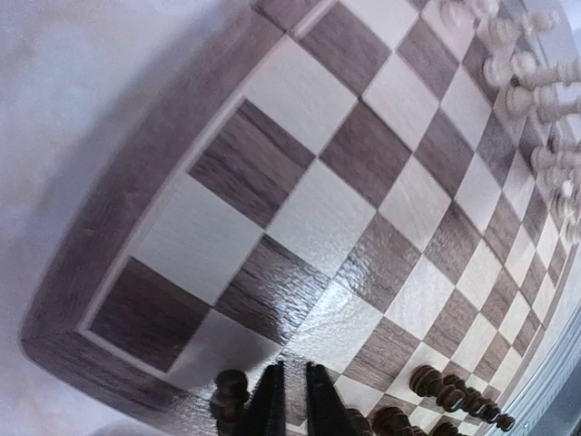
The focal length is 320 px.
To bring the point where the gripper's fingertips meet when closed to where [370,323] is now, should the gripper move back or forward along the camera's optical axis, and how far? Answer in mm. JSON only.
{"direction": "forward", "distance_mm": 26}

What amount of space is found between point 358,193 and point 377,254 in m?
0.025

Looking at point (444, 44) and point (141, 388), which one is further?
point (444, 44)

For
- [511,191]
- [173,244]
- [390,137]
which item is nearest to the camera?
[173,244]

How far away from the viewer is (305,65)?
0.100m

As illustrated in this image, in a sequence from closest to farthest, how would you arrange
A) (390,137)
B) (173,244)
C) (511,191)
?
(173,244)
(390,137)
(511,191)

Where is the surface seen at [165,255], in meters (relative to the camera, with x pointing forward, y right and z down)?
(0.091, -0.038, 0.011)

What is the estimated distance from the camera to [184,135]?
0.089 m

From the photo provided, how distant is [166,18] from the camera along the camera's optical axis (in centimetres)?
10.4

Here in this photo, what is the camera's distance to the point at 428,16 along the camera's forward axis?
0.384 feet

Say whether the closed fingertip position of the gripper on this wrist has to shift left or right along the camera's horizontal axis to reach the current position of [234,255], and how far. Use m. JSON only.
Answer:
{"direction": "left", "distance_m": 0.019}

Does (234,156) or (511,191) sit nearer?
(234,156)

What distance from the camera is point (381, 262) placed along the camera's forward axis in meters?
0.119

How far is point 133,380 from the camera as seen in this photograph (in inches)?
3.58

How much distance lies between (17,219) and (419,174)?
0.160 metres

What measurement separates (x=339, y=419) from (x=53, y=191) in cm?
12.0

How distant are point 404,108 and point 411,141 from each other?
1.3 centimetres

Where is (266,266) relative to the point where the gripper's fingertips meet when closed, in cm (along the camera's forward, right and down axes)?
(0.9, -0.9, -3.5)

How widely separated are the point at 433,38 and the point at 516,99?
0.202ft

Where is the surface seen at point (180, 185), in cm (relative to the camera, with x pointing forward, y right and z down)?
(9.1, -3.3, -1.0)

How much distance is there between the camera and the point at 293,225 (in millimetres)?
105

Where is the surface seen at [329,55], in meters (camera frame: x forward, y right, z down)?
(0.102, 0.013, -0.057)

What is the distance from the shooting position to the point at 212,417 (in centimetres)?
10.2

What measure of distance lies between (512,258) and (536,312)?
0.068 m

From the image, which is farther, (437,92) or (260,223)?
(437,92)

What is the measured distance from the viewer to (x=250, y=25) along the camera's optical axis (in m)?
0.092

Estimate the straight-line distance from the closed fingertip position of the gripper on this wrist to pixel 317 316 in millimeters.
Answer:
25
